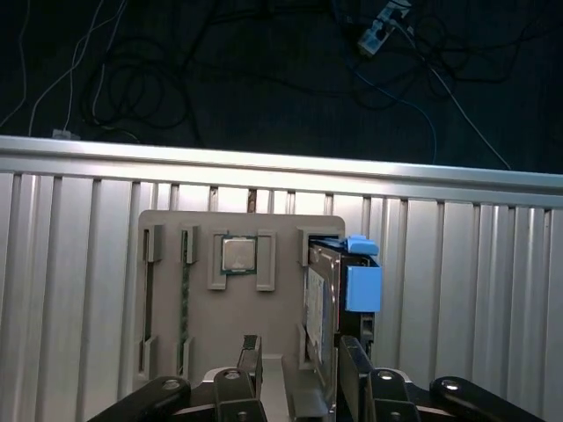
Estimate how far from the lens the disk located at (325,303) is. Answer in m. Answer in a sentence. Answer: The estimated depth of the disk located at (325,303) from the camera is 0.237 metres.
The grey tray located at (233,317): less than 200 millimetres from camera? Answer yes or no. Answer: no
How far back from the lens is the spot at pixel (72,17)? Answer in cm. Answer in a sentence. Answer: The depth of the spot at pixel (72,17) is 119.0 centimetres.
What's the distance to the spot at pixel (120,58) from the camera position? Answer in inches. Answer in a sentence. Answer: In camera coordinates, the spot at pixel (120,58) has a depth of 46.6 inches.
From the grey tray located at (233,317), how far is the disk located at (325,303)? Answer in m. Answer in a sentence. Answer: The real-world distance between the grey tray located at (233,317) and the disk located at (325,303) is approximately 0.140 metres.
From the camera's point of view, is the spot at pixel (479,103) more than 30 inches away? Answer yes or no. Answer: yes
